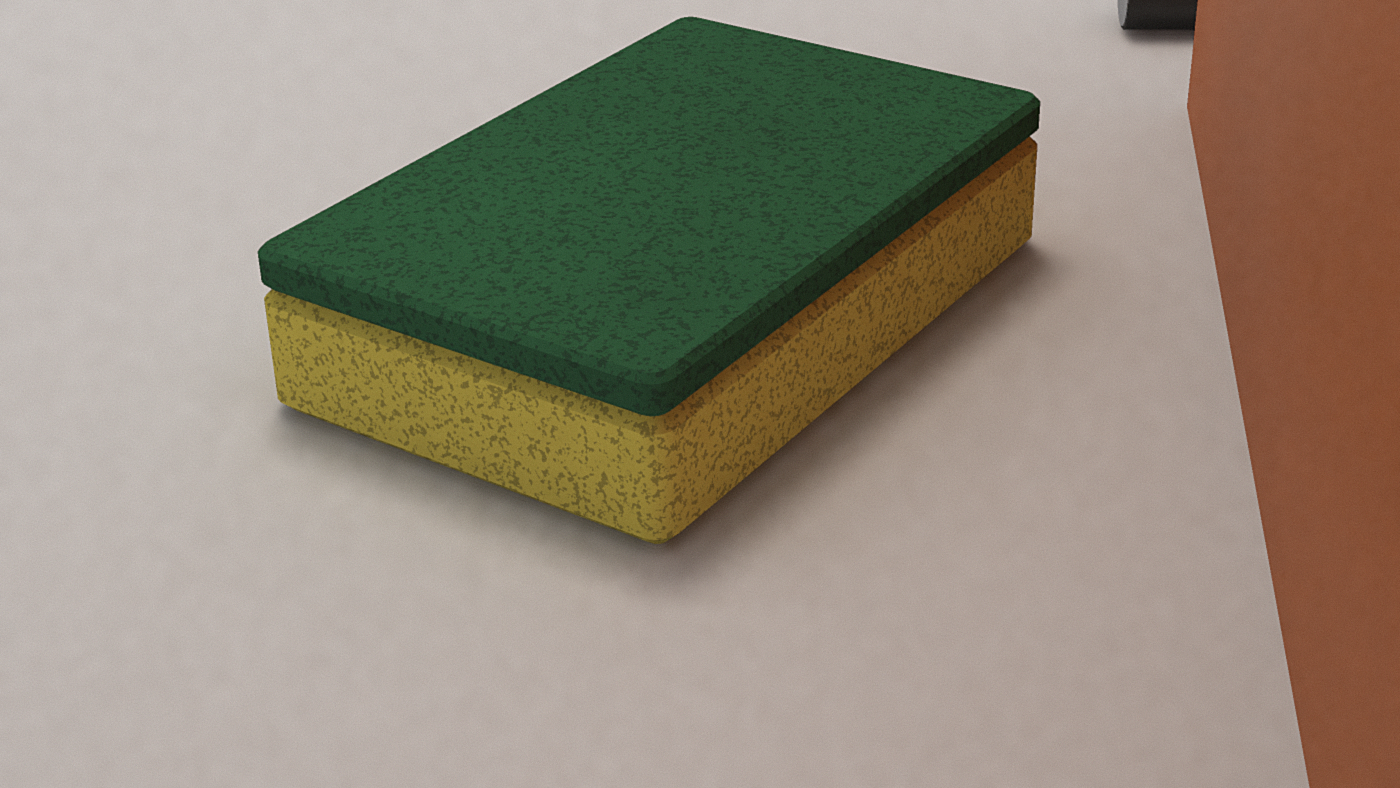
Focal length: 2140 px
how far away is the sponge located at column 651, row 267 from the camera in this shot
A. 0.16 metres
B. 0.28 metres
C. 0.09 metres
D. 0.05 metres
B
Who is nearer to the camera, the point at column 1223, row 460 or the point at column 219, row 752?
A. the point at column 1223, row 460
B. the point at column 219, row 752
B
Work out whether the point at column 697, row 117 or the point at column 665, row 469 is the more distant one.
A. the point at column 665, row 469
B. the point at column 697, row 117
B
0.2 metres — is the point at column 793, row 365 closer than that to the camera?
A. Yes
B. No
B
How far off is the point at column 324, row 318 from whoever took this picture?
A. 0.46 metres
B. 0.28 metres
B
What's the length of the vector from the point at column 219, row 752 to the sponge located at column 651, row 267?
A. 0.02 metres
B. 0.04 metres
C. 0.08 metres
C
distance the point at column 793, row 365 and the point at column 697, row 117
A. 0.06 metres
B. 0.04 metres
A
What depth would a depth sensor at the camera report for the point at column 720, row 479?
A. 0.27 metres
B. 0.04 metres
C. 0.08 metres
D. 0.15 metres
A
